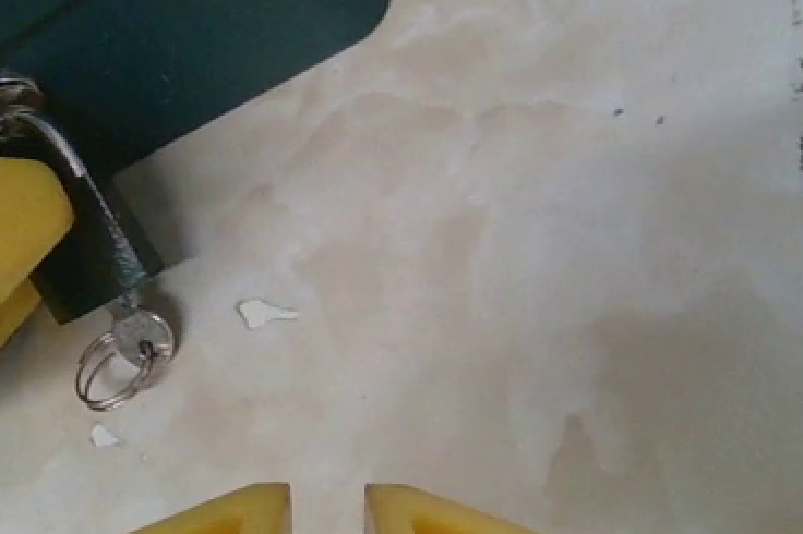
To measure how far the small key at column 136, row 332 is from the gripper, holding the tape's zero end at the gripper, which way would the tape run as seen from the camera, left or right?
left
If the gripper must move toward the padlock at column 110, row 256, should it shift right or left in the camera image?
left
